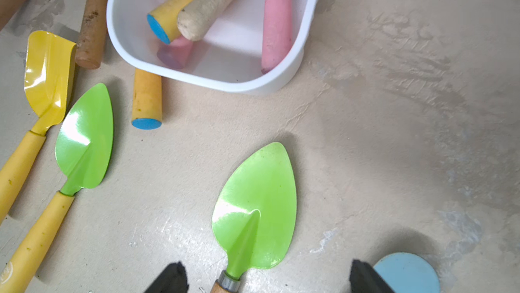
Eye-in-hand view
If the gripper visits the blue shovel @ (405, 283) and then comes home, is the outward part of the trip rightward as seen from the wrist camera?
1. yes 2. no
-> 1.
Using top-left origin pixel coordinates, which of the blue shovel @ (405, 283) or the green shovel @ (256, 206) has the maximum vertical coordinate?
1. the blue shovel 2. the green shovel
-> 1.
Reading the photo as a north-up map, which of the blue shovel @ (405, 283) or the green shovel @ (256, 206) would you reach first when walking in from its northern edge?
1. the green shovel 2. the blue shovel
-> 1.
If someone at the camera is told to take the leftmost of the two, which do they pick, the green shovel @ (256, 206) or the blue shovel @ (405, 283)?
1. the blue shovel 2. the green shovel
-> 2.
